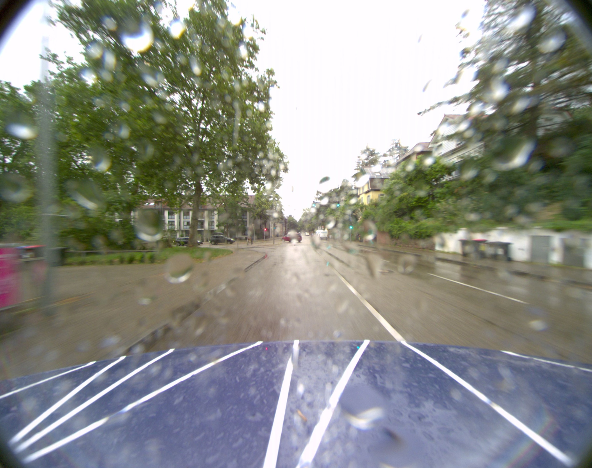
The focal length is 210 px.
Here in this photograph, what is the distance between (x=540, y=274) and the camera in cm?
774

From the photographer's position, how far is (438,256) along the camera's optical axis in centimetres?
1532

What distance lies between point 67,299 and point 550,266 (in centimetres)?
1662

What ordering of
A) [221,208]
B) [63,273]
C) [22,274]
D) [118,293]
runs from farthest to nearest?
1. [221,208]
2. [63,273]
3. [118,293]
4. [22,274]

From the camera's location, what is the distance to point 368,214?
3106cm

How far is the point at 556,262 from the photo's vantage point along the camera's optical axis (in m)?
8.58

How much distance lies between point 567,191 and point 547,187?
7845 millimetres

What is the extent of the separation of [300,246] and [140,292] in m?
19.1

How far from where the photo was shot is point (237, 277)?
7.95 metres

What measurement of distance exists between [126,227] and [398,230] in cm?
2351

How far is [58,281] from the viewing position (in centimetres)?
732

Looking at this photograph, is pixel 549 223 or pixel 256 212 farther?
pixel 256 212

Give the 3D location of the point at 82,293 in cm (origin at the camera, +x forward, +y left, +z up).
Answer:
(553, 572, -153)

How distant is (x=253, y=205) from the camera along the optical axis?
60560mm

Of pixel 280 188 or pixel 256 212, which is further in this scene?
pixel 256 212

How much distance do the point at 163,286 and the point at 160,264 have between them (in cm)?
518

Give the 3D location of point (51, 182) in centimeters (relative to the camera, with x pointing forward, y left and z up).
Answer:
(2038, 2403, 524)

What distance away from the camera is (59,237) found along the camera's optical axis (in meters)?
12.1

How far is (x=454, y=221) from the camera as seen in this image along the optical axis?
14.1 meters

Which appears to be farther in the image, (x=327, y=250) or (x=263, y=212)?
(x=263, y=212)

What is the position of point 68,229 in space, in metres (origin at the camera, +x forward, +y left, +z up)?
(12.50, 13.74, 0.43)

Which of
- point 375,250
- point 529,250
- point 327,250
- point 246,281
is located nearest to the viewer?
point 246,281

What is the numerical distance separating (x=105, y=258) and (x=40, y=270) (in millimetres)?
10743
